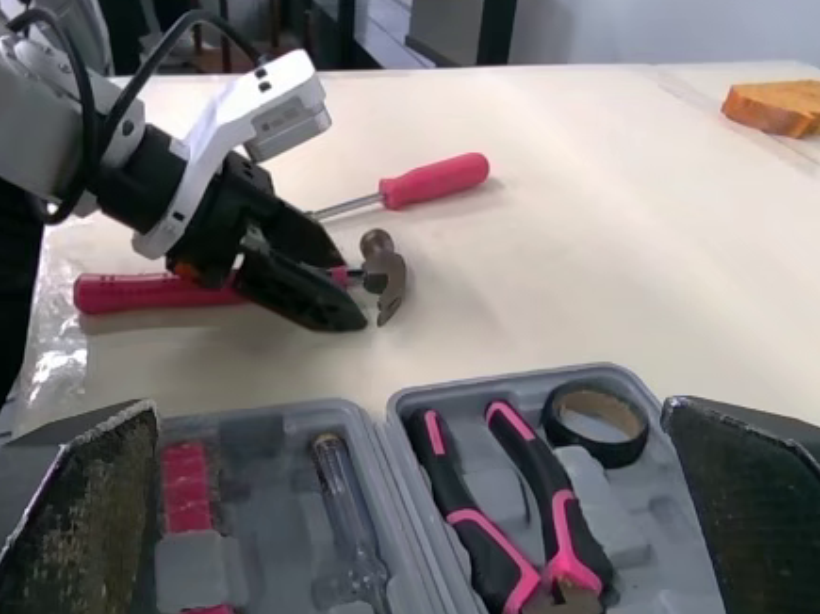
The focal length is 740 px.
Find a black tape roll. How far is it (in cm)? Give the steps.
Position in the image: (590, 398)
Edge pixels: (549, 399), (645, 443)
Size in the image = √((645 - 549)² + (443 - 399)²) = 106 px
Real size ≈ 4.2 cm
Depth = focal length × real size / size in the image = 740 × 4.2 / 106 = 29.3 cm
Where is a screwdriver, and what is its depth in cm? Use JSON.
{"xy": [430, 181], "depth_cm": 48.5}
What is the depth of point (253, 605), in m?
0.245
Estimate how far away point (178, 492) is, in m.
0.272
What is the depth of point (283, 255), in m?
0.370
